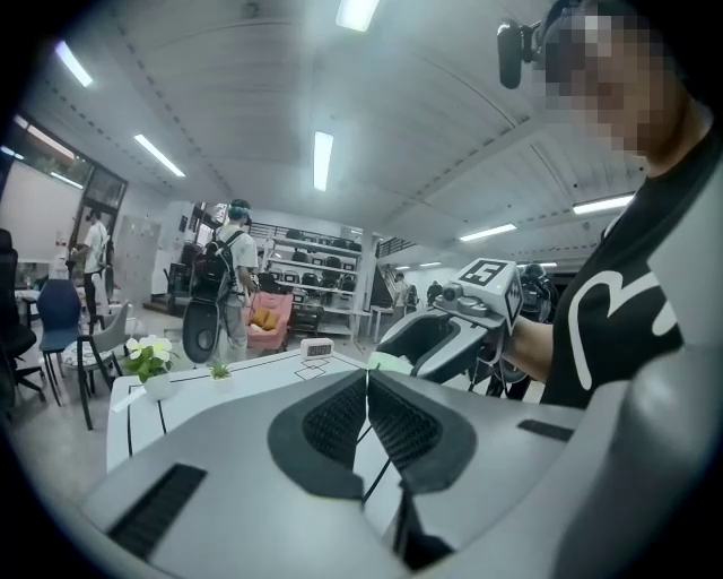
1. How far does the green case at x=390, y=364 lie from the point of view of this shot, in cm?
15.5cm
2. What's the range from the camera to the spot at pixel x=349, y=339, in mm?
3609mm
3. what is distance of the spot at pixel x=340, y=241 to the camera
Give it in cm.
368.6cm
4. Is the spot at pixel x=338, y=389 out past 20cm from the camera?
No
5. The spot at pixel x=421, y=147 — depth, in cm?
167.0cm
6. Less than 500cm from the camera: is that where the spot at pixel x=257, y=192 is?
Yes
